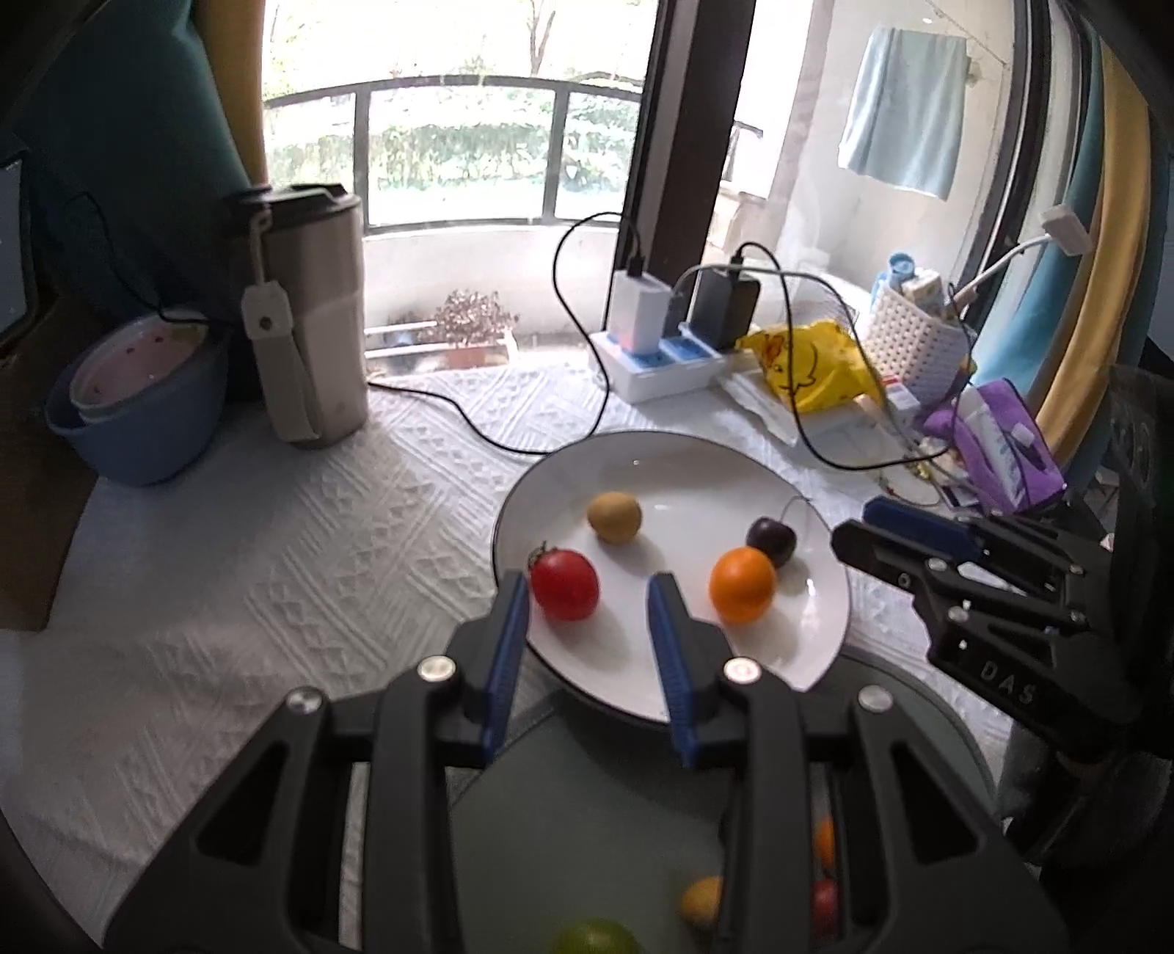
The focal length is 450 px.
1. If the dark cherry located at column 771, row 541 and the power strip were lined up directly in front of the lens without changing how far each is from it, which would stay fully visible, the dark cherry located at column 771, row 541 or the power strip?
the dark cherry
2. Would the left arm have the shorter reach to the steel tumbler, if arms stood at the photo's left and right edges?
yes
3. Scanning the photo from its left edge to its right, does the centre come after or before the steel tumbler?
after
4. If a photographer sorted just the steel tumbler and the power strip into near and far layers, would the steel tumbler go in the foreground or the background?
the foreground
5. Plotting raw top-origin pixel (x, y) centers on a standard y-up chart, which point sits nearer the chart's top, the dark cherry located at column 771, row 541 or the steel tumbler?
the dark cherry
6. Is the dark cherry located at column 771, row 541's pixel column index in the image lower than the red tomato located at column 563, row 583's?
no
